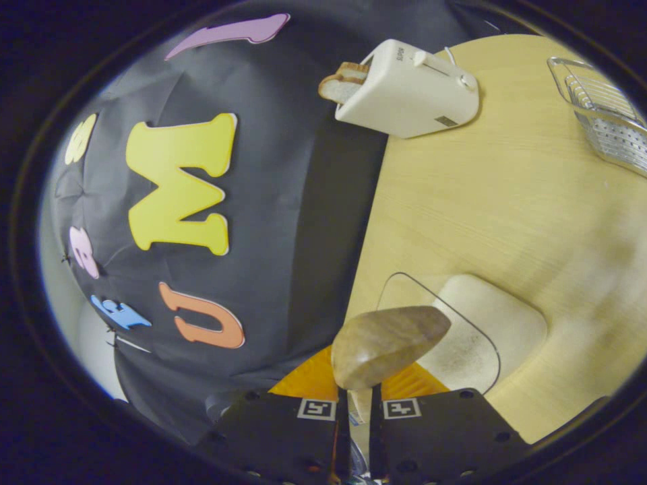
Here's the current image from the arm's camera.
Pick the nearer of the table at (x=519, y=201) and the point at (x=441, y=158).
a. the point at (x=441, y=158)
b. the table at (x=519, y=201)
b
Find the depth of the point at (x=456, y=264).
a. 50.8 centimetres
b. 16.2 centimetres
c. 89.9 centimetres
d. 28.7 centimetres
d
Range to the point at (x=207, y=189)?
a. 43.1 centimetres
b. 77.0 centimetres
a
